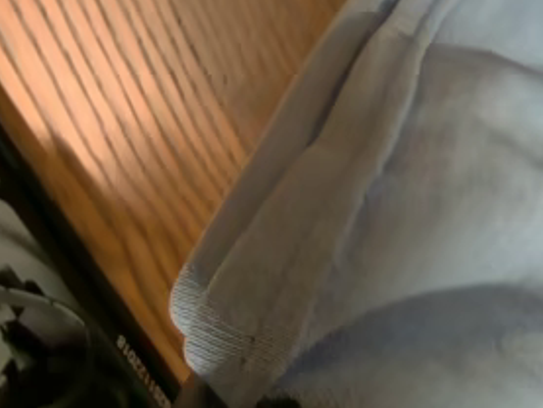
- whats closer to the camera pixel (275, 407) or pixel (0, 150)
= pixel (275, 407)
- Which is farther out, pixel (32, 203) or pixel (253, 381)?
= pixel (32, 203)
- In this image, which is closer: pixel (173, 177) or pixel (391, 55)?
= pixel (391, 55)
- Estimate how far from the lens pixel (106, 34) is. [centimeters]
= 21.9
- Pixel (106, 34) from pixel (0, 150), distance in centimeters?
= 6.3
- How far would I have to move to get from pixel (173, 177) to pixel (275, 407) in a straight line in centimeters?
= 17.0
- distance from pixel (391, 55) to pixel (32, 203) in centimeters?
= 14.0
